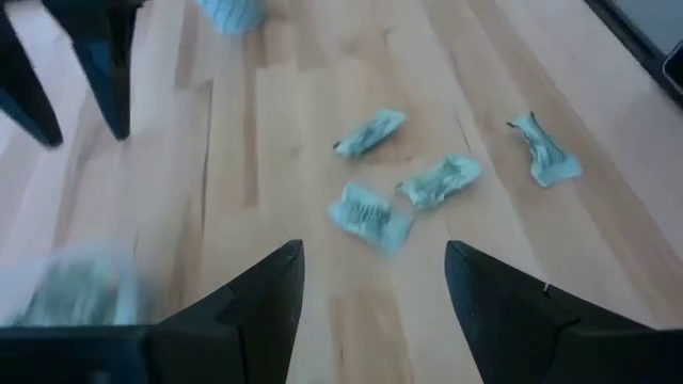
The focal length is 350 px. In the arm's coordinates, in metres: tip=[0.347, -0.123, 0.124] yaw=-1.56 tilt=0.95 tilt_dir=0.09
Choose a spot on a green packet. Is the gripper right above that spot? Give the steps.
Green packet: pixel (361, 212)
Going straight down, the gripper lands at: (384, 335)
Offset right in the picture: about -0.011 m
Offset up in the picture: about 0.079 m
Picture right, in the arm's axes = (cos(yaw), sin(yaw)) = (cos(-1.56), sin(-1.56)) = (0.011, -1.000)
Picture up, in the arm's axes = (-sin(yaw), cos(yaw)) = (1.000, 0.011)
Move = offset right * picture right + offset up * picture up = -0.011 * (0.011, -1.000) + 0.079 * (1.000, 0.011) = (0.079, 0.012) m
Target = tip + move = (0.347, -0.123) + (0.079, 0.012) = (0.426, -0.111) m
Length of the move = sqrt(0.079^2 + 0.012^2) = 0.080 m
Lined up (within 0.02 m)? 0.080 >= 0.02, so no
